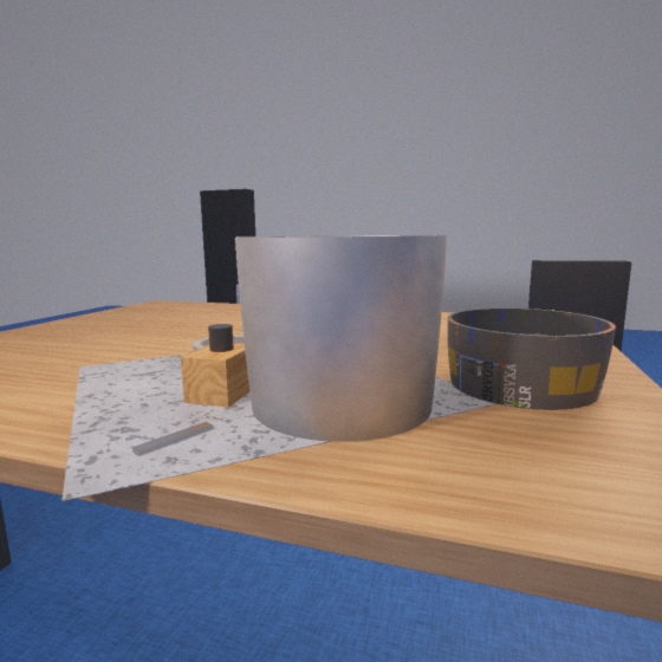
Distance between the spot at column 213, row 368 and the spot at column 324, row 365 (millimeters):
158 millimetres
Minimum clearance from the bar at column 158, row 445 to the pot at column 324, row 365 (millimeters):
45 millimetres
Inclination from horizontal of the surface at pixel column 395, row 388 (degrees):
86 deg
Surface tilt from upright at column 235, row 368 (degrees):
0 deg
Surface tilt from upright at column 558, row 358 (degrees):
3 deg
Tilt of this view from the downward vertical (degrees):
78 deg
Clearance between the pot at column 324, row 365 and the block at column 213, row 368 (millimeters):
14 millimetres
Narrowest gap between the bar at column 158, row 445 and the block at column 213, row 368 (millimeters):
51 millimetres
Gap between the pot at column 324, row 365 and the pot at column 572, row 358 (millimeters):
35 millimetres
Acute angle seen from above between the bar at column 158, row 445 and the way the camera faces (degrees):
42 deg
